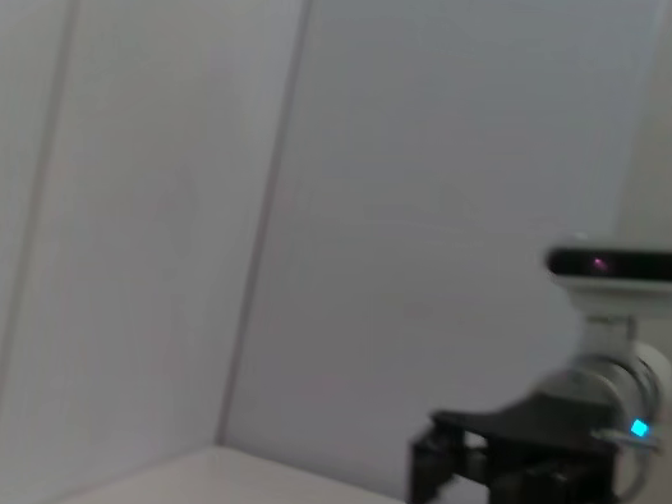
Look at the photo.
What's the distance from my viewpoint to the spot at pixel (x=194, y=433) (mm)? 868 mm
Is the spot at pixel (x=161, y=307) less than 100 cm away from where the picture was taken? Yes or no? yes
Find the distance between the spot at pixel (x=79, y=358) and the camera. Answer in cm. 65.1 cm
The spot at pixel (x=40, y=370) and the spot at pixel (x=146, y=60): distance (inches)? 10.7 in
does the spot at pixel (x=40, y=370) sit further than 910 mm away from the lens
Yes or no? no
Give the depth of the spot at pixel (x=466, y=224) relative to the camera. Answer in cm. 88.9 cm
